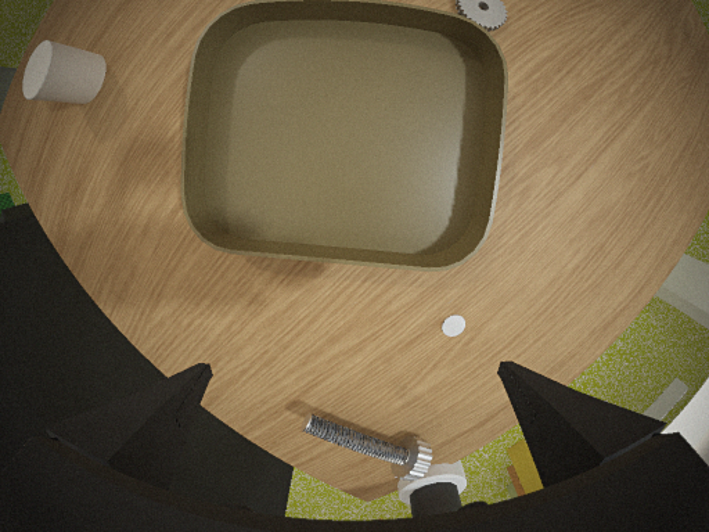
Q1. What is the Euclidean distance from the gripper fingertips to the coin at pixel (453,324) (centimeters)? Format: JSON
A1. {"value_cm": 15.2}

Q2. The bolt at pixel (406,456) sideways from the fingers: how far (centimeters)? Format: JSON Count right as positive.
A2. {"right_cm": 5.1}

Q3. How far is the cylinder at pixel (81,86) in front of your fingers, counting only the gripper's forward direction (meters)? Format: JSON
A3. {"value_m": 0.097}

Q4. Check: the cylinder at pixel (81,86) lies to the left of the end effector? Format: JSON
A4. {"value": true}

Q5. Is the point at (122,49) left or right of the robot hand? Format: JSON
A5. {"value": "left"}

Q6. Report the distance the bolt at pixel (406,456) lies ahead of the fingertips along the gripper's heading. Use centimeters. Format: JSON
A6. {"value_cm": 9.5}

